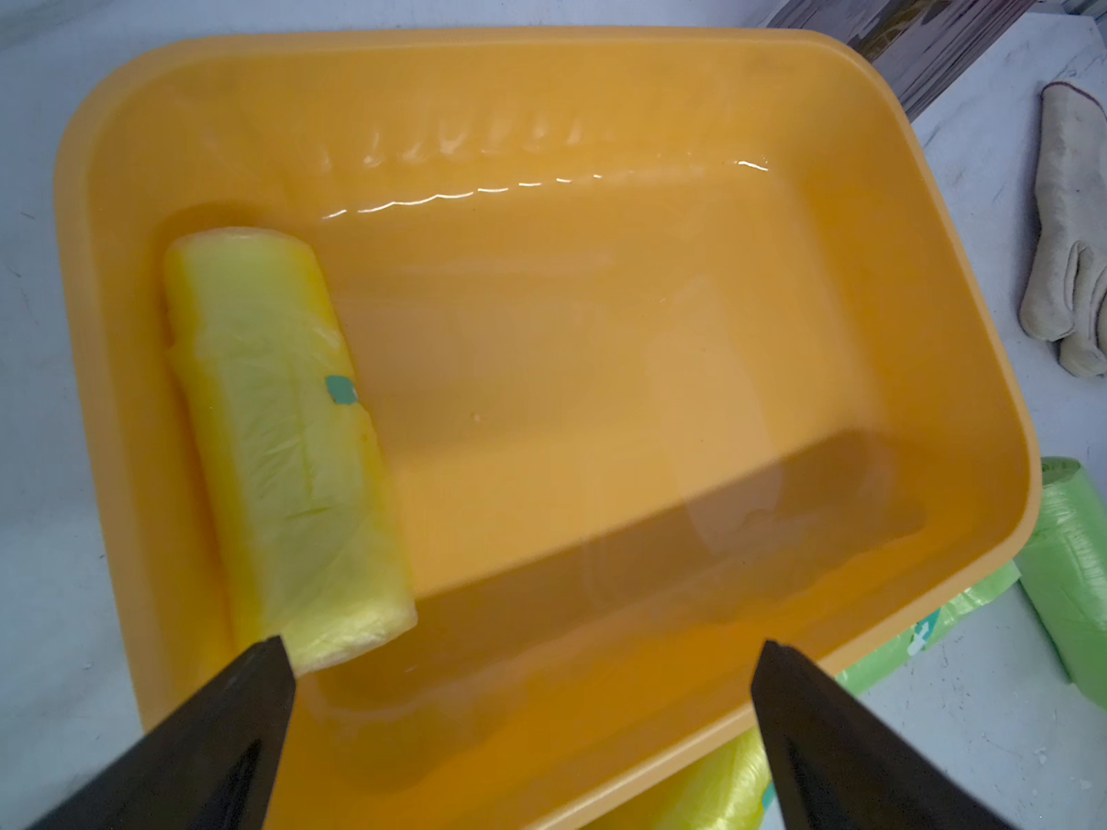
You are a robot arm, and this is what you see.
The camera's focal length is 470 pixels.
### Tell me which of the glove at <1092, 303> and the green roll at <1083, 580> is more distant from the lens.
The glove is further away.

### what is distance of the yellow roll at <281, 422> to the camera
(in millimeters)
The depth is 149 mm.

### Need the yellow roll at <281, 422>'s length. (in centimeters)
About 13.8 cm.

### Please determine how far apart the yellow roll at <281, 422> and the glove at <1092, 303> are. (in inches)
The distance is about 21.1 in.

